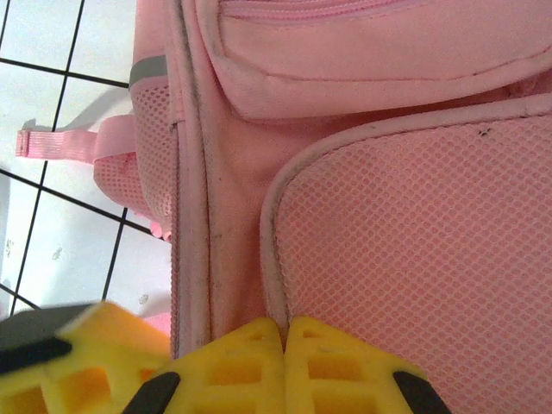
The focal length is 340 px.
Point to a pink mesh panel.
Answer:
(414, 241)

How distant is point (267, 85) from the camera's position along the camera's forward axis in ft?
0.334

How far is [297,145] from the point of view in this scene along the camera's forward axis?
10.8 centimetres

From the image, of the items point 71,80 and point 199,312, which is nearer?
point 199,312

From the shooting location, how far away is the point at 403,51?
9.9cm

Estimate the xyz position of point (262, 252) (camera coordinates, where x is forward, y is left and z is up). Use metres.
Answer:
(0.099, 0.004, -0.012)

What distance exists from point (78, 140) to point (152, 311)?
0.152 m

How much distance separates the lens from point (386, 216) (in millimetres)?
100

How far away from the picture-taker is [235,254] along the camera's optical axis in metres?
0.098

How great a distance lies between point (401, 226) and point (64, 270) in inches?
11.14

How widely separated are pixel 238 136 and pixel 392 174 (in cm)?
4.7

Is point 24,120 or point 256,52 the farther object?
point 24,120

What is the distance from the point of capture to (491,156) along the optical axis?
95 mm

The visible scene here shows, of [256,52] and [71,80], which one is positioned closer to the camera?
[256,52]

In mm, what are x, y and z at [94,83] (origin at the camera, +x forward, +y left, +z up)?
(274, 147, 103)

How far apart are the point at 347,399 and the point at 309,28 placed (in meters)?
0.100

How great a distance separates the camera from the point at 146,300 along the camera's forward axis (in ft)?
0.813

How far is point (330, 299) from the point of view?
98 millimetres
